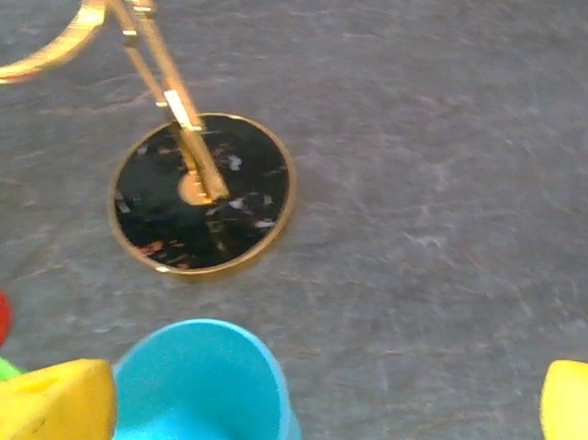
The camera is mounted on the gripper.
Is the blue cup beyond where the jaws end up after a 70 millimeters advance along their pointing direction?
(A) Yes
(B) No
A
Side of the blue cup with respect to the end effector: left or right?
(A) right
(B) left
B
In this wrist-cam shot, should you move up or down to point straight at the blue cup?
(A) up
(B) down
B
